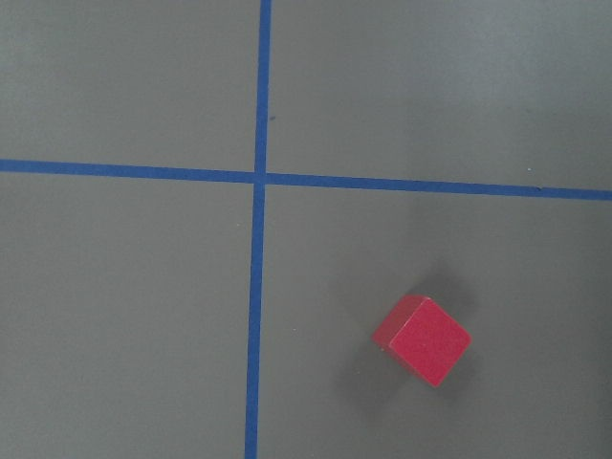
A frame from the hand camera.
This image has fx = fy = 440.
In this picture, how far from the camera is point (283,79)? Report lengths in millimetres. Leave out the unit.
404

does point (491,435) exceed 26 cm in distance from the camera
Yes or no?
Yes

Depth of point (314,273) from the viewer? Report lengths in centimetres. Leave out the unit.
39.0

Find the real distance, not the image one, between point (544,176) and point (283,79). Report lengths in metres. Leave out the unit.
0.267

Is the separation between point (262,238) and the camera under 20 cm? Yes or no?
No

